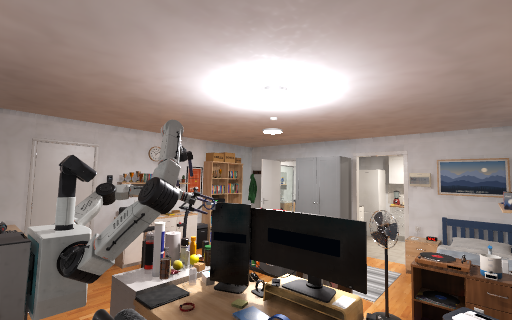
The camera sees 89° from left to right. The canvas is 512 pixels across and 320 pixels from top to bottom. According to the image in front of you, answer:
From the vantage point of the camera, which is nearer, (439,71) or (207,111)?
(439,71)

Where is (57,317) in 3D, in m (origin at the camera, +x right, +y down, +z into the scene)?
(-2.105, 1.670, 2.767)

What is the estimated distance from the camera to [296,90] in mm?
2607

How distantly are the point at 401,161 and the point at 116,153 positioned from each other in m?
6.83

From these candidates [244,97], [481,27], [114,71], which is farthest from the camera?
[244,97]

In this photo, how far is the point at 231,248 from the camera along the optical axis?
181.9cm

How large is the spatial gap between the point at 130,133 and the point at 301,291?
14.636 feet

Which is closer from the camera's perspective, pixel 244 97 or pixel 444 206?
pixel 244 97

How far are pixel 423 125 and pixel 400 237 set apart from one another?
3.85m

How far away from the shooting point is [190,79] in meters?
2.38

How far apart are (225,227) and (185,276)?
0.50 meters

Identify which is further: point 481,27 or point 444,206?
point 444,206

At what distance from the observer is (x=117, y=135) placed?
472.2 cm

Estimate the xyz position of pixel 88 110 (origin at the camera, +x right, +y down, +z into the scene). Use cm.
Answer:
(-231.8, -68.5, 361.0)

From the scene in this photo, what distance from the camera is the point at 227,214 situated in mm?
1848

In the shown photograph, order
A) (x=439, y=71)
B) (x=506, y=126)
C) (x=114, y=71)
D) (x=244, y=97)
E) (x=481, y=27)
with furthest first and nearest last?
(x=506, y=126) > (x=244, y=97) > (x=114, y=71) > (x=439, y=71) > (x=481, y=27)

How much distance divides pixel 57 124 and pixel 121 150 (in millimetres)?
1020

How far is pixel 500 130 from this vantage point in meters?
4.01

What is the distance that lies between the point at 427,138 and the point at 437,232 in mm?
1629

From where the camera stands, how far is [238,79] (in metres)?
2.35

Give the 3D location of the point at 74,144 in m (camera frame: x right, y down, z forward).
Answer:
(-2.932, -0.250, 4.214)

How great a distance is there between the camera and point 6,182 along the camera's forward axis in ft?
11.85

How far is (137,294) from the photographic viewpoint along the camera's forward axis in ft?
5.48
